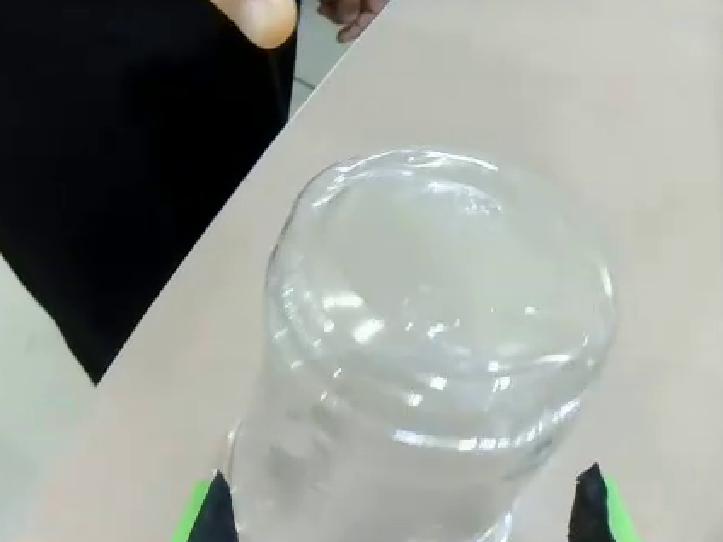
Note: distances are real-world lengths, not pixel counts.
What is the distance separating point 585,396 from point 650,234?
95 millimetres

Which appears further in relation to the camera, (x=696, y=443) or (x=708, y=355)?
(x=708, y=355)

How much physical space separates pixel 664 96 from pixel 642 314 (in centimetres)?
17.1

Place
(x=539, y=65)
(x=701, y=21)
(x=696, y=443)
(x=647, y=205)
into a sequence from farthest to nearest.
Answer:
(x=701, y=21) → (x=539, y=65) → (x=647, y=205) → (x=696, y=443)

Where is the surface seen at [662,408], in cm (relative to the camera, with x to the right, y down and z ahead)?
(11.1, 4.9, 20.4)

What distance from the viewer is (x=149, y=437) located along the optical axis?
17.8cm

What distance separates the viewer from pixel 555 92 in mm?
308

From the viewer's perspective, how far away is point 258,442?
0.181 m

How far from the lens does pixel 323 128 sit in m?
0.269

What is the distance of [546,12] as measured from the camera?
1.191 ft

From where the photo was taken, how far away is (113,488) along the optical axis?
0.547 ft

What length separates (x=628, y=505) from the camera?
0.592ft

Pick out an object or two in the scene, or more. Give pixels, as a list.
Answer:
- cup [422, 389]

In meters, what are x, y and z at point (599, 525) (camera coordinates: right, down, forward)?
(0.048, 0.051, 0.110)

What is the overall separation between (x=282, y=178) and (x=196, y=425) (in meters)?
0.109

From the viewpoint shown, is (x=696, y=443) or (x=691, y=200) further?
(x=691, y=200)

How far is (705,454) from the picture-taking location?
0.194 meters

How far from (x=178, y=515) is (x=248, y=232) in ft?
0.353
